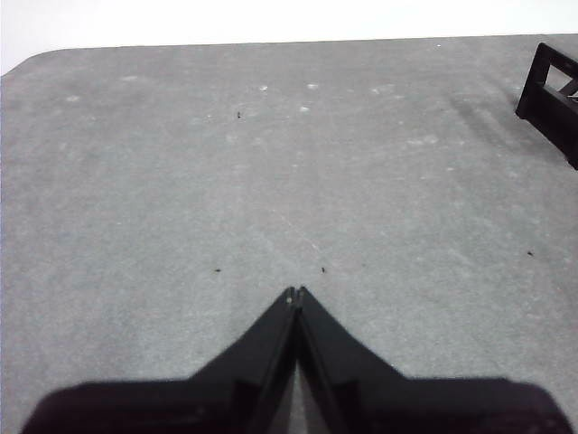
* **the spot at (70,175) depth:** 38 cm
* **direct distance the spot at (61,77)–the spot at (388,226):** 52 cm
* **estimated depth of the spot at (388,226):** 32 cm
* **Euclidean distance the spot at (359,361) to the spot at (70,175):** 37 cm
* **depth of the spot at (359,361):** 8 cm
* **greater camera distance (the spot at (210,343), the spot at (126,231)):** The spot at (126,231)
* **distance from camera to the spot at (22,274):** 28 cm
